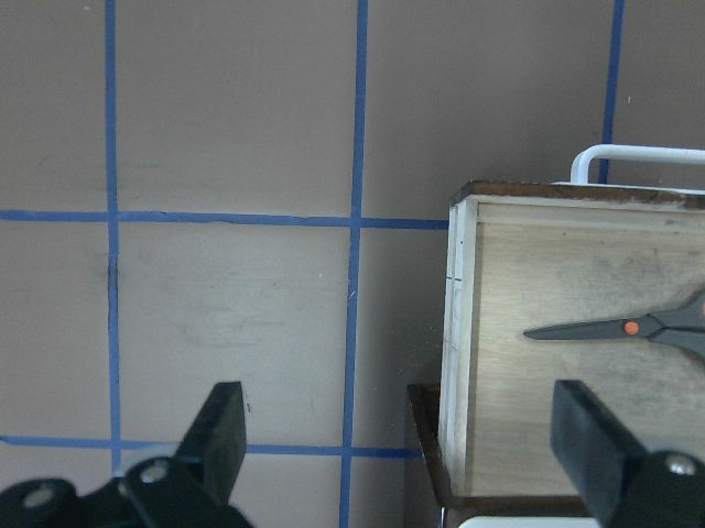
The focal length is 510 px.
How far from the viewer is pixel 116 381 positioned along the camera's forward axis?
51.7 centimetres

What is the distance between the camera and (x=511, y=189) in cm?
32.6

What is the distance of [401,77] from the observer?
496mm

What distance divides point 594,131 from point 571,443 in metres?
0.450

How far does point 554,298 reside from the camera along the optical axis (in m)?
0.382

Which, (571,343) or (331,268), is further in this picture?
(331,268)

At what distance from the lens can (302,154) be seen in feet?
1.644

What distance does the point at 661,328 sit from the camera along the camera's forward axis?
14.84 inches

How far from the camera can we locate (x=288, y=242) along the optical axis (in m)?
0.507

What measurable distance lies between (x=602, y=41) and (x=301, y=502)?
0.549m

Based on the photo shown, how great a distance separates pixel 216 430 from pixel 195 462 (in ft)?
0.041

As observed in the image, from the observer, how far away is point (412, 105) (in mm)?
498

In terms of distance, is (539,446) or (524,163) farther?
(524,163)

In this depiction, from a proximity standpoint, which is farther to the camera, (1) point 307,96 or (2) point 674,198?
(1) point 307,96

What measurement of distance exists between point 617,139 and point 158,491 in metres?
0.531

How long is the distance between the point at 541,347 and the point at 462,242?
0.366ft

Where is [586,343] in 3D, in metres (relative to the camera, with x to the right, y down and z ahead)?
(0.178, 0.060, 0.393)

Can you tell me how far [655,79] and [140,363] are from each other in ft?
1.915

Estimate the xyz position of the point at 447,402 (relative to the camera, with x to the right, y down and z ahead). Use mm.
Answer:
(68, 100, 375)

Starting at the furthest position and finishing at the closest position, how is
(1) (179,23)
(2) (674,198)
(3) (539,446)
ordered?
(1) (179,23) → (3) (539,446) → (2) (674,198)

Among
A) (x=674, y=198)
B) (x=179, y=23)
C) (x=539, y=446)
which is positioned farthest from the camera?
(x=179, y=23)

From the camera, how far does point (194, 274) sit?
1.671 feet

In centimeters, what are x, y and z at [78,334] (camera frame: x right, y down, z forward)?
(-27.8, 7.0, 51.4)
